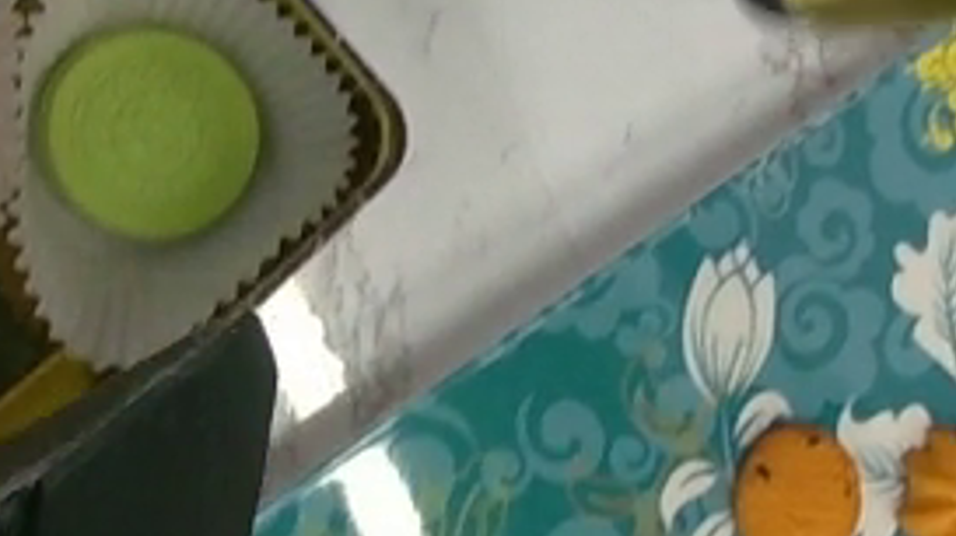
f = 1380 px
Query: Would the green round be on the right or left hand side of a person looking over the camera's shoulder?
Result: Left.
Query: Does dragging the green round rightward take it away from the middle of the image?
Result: No.
